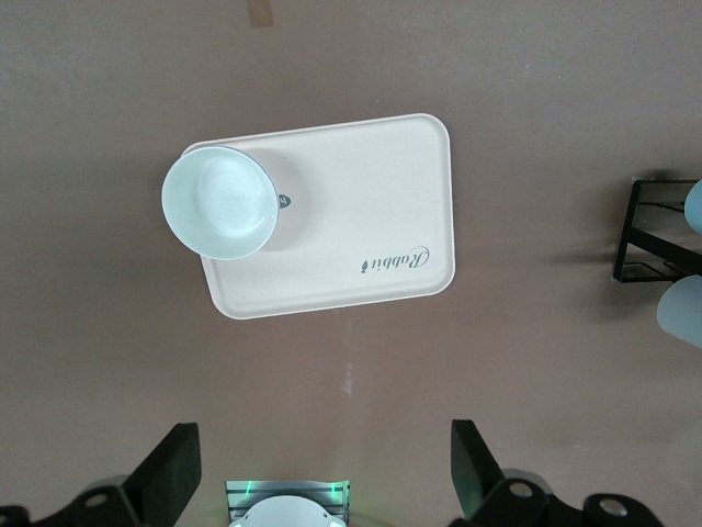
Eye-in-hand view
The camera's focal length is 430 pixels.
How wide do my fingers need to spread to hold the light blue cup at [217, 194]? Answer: 118 millimetres.
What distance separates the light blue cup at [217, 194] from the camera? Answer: 476 millimetres.
